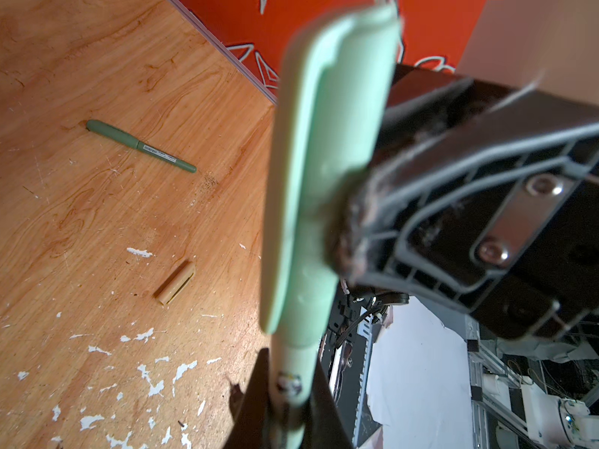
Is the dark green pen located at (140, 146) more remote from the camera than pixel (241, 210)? No.
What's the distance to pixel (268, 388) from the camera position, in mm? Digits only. 71
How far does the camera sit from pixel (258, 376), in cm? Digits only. 7.9
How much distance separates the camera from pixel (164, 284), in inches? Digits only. 12.2
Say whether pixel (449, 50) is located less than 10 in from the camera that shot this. No.
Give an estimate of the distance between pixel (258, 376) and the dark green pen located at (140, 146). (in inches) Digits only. 13.8
